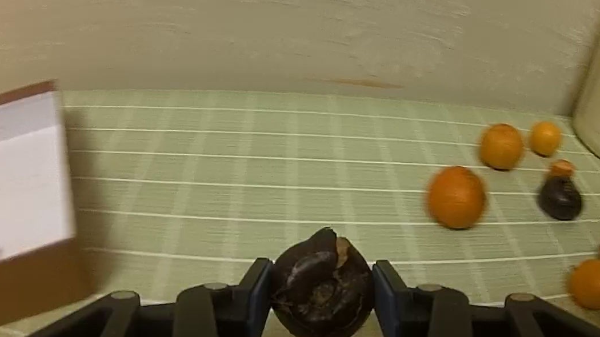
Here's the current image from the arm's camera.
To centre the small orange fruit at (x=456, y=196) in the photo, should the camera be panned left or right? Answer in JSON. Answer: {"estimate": "right"}
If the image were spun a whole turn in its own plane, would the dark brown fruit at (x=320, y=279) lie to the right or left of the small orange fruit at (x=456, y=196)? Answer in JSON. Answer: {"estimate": "left"}
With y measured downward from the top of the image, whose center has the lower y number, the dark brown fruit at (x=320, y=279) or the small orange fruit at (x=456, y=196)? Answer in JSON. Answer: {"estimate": "the small orange fruit"}
